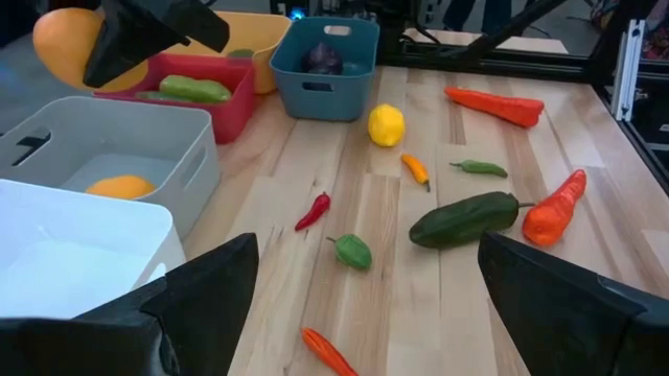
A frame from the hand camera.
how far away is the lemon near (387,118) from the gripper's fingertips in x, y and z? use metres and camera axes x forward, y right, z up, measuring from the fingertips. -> (0.327, 0.053, 0.113)
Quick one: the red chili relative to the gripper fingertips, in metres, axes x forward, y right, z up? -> (0.267, -0.028, 0.006)
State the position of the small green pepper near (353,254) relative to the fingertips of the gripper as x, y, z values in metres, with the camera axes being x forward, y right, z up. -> (0.210, 0.005, -0.040)
